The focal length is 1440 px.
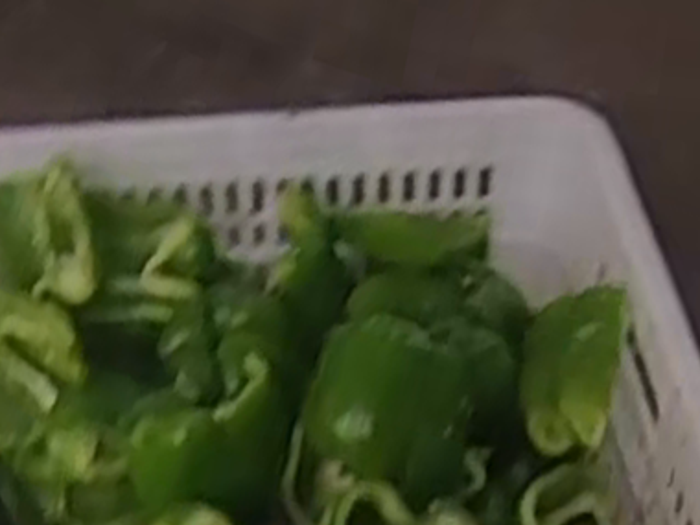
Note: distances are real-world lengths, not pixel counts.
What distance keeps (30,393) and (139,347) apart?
72mm

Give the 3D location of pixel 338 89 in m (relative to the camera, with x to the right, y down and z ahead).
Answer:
(-0.012, -0.183, 1.516)

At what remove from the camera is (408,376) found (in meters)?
0.82

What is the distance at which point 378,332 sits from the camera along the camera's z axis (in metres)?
0.81

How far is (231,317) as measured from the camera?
2.831ft

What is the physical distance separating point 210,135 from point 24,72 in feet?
2.19

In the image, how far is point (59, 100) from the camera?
1.53 metres

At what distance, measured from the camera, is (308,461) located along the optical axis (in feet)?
2.67

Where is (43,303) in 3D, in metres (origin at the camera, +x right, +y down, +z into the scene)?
(-0.187, 0.025, 0.871)

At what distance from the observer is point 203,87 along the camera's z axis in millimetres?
1494

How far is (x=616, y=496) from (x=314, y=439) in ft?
0.59

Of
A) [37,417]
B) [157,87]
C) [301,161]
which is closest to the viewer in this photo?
[37,417]

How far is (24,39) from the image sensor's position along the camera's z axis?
148.0 centimetres

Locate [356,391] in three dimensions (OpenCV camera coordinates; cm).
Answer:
(0.3, 7.1, 81.2)

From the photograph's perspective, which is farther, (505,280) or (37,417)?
(505,280)

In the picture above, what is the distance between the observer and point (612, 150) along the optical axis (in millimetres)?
937

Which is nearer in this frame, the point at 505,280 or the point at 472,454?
the point at 472,454

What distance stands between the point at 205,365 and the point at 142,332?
0.06 meters

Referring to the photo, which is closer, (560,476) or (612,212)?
(560,476)

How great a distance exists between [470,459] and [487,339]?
82mm

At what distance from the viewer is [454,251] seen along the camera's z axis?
92.3 cm

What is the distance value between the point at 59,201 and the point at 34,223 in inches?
1.27

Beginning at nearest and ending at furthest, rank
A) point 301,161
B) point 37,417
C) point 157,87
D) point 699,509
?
point 699,509, point 37,417, point 301,161, point 157,87
